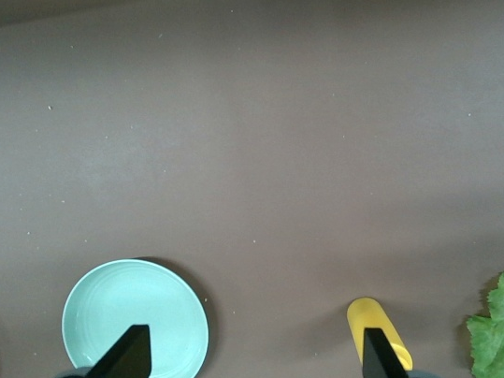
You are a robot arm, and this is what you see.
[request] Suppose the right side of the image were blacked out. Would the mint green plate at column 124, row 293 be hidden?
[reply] no
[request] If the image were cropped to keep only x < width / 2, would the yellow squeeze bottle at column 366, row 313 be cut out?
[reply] yes
